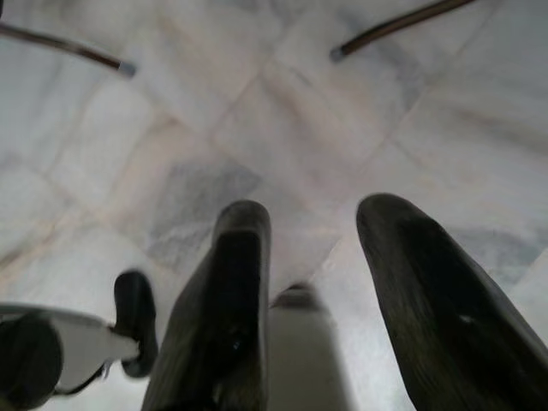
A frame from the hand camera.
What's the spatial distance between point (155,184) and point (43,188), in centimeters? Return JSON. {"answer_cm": 24}
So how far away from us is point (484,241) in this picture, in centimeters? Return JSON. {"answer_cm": 60}
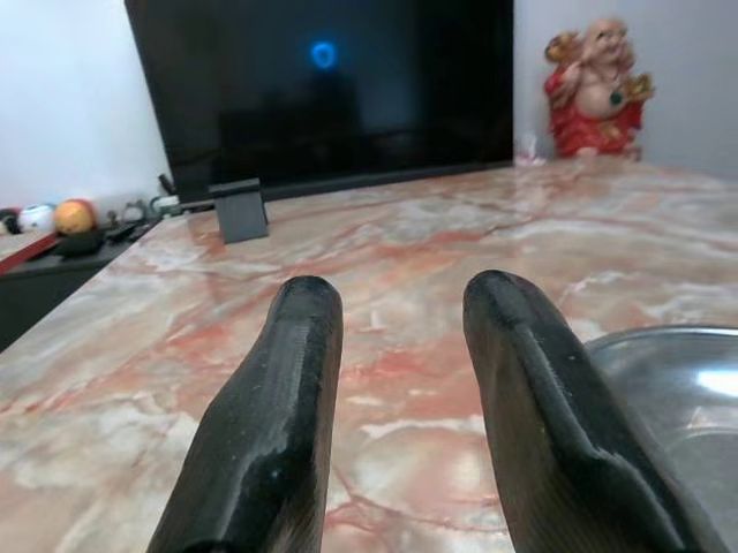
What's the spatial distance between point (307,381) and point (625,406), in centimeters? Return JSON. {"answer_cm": 4}
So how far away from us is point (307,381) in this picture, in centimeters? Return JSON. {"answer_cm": 7}
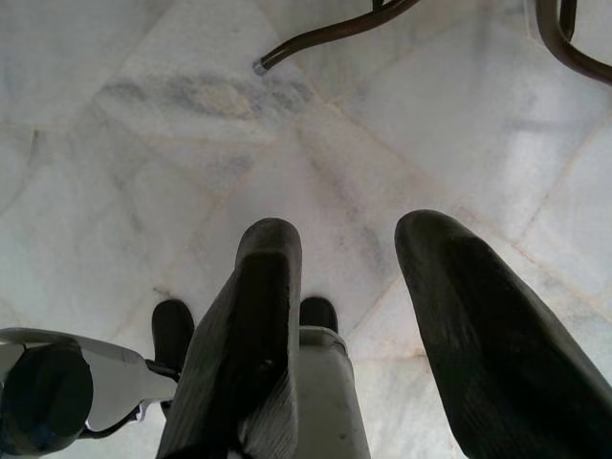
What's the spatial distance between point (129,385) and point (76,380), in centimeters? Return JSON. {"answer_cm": 8}
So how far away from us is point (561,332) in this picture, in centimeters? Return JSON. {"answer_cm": 6}
